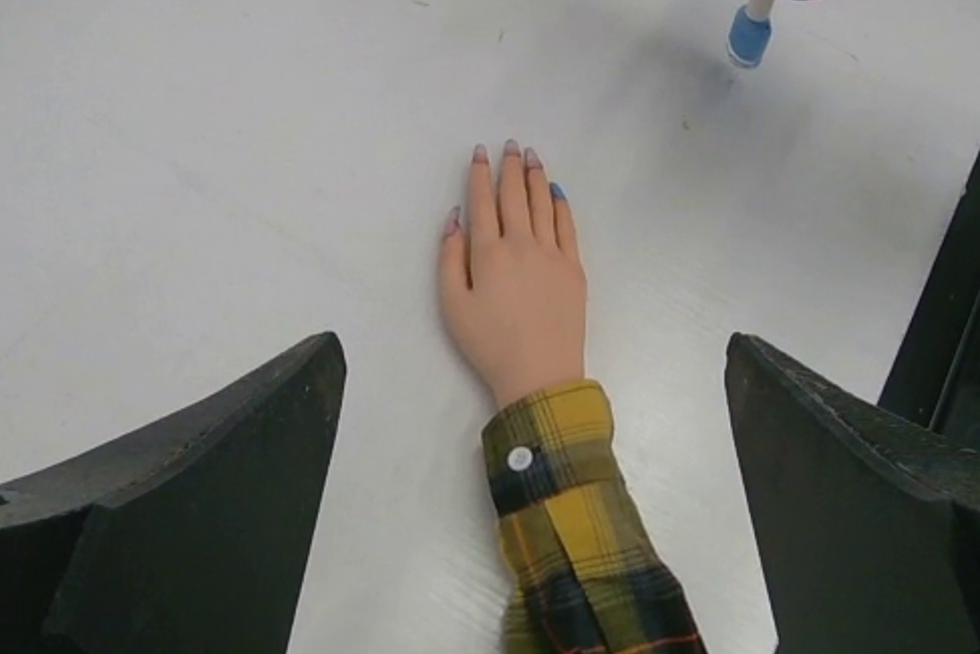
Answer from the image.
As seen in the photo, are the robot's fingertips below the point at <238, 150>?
Yes.

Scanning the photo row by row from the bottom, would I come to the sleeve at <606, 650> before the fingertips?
Yes.

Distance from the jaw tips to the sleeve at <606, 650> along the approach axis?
The sleeve at <606, 650> is 0.9 centimetres ahead.

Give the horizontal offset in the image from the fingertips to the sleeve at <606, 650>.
I'd say 3.2 centimetres right.

